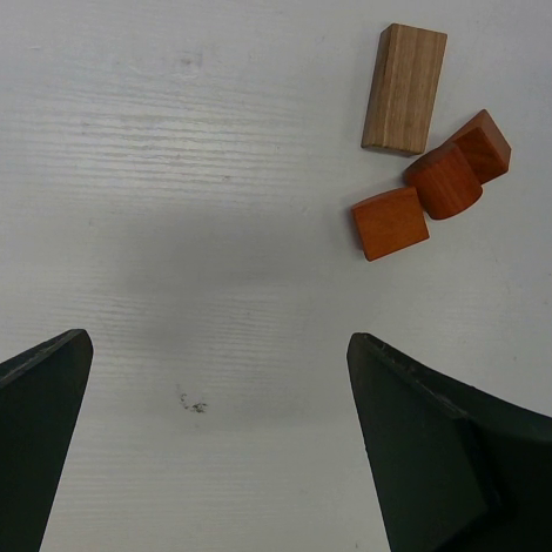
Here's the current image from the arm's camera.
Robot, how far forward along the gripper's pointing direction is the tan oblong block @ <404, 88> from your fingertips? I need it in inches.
Looks like 5.6in.
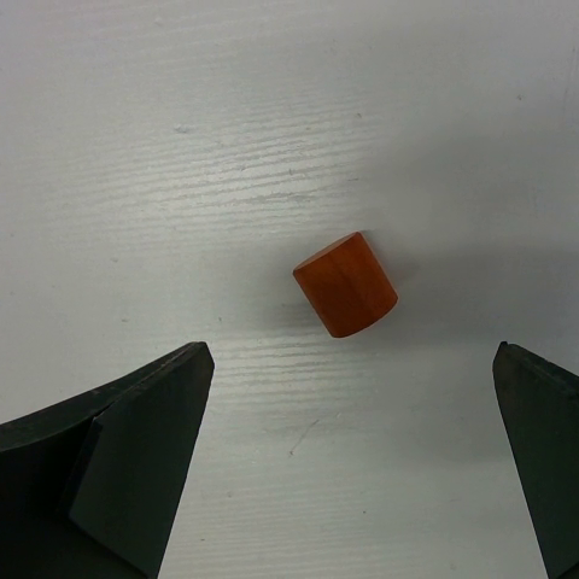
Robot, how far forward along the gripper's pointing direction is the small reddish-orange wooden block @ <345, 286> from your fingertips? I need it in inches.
Looks like 1.0in.
